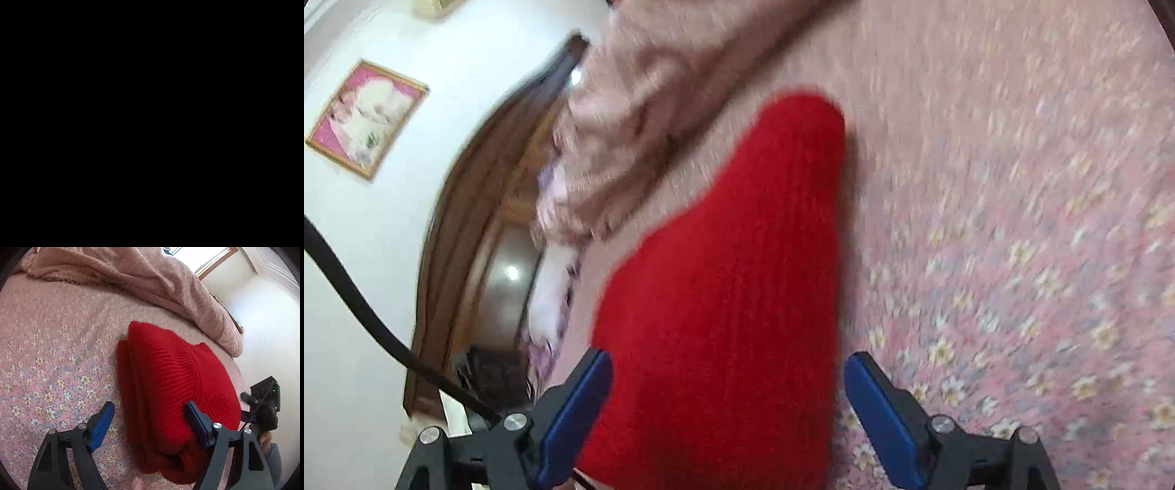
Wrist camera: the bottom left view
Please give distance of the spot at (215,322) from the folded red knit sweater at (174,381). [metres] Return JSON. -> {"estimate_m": 0.474}
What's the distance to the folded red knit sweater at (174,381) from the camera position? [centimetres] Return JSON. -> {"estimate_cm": 10.8}
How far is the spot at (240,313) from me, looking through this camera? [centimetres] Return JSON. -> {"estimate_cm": 156.1}
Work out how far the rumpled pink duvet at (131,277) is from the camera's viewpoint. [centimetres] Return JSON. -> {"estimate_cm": 21.6}
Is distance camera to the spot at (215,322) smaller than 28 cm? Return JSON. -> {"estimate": false}
